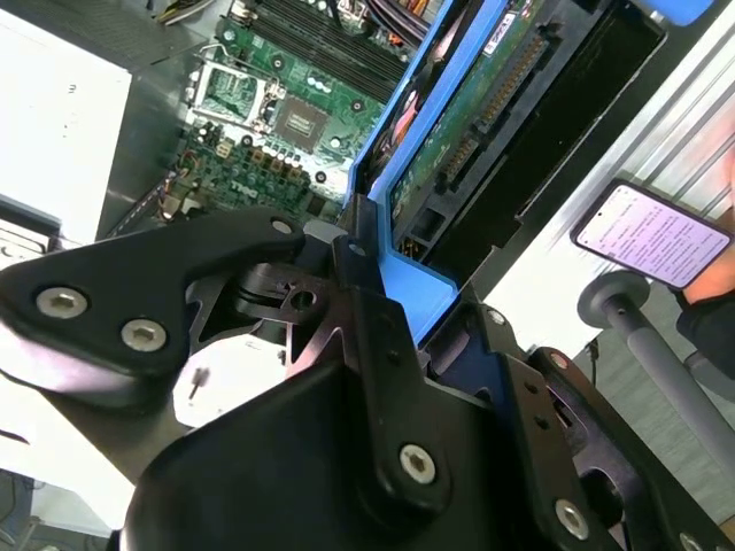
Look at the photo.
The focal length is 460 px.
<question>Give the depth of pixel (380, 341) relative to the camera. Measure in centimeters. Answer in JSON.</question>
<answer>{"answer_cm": 8.4}</answer>
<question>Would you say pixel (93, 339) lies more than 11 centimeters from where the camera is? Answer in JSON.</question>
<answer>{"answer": false}</answer>
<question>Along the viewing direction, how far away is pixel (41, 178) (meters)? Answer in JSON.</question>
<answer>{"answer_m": 0.287}</answer>
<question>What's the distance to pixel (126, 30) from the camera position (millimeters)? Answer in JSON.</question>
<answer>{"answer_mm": 301}</answer>
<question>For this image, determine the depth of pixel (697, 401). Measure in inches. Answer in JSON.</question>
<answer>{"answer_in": 17.9}</answer>
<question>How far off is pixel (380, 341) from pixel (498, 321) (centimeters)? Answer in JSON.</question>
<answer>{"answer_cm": 5.3}</answer>
